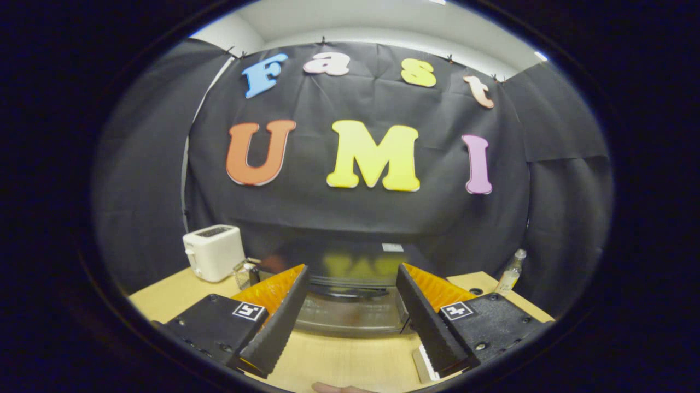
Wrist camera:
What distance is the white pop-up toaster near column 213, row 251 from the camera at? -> approximately 35.5 cm
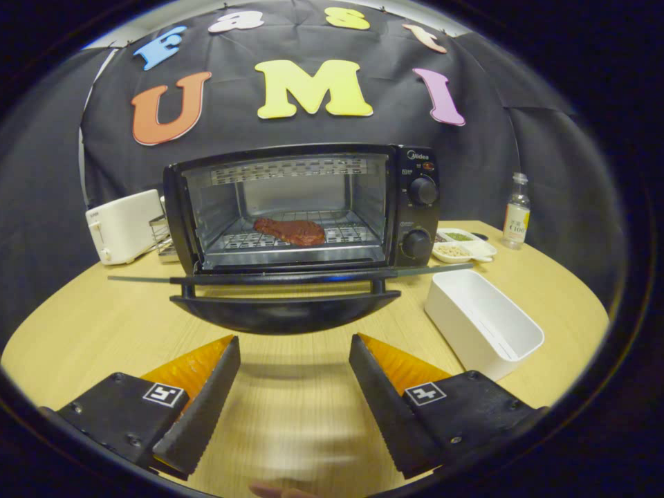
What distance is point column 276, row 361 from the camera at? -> approximately 17.1 cm
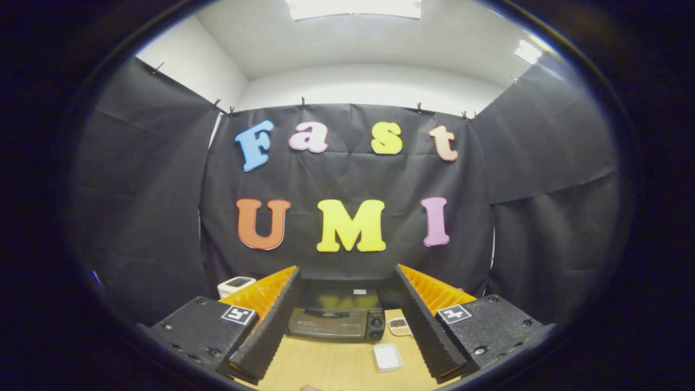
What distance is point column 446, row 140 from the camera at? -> approximately 104.8 cm
